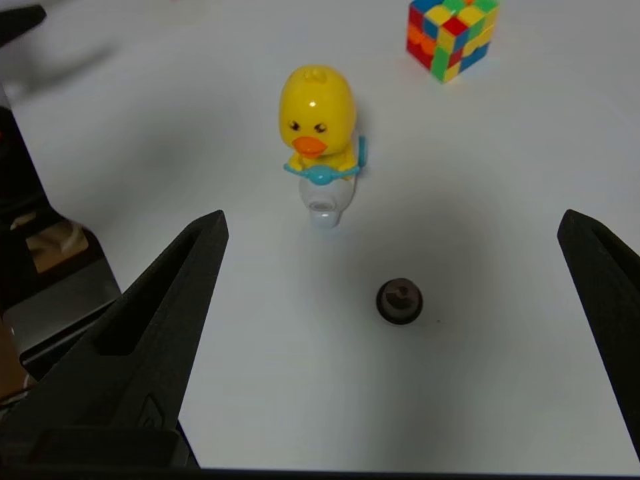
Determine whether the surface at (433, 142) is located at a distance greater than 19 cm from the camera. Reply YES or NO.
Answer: YES
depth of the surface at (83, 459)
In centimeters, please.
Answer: Its depth is about 5.7 cm.
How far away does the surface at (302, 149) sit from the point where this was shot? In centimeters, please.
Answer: 27.9 cm.
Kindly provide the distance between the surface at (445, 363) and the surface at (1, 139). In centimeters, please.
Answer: I'd say 46.8 cm.
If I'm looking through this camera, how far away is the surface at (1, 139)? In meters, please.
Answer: I'd say 0.449 m.
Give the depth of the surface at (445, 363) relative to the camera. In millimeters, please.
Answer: I'd say 306 mm.
